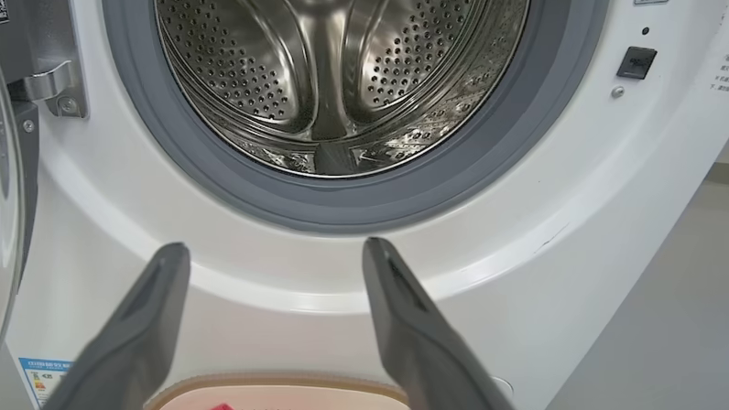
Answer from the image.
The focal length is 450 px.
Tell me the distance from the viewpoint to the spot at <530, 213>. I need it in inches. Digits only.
16.0

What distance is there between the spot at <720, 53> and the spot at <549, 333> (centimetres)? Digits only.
28.0

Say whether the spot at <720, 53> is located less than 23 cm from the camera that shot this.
no

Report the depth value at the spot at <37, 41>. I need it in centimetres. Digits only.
23.8

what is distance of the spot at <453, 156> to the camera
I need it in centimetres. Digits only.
39.6

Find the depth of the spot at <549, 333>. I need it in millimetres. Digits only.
480

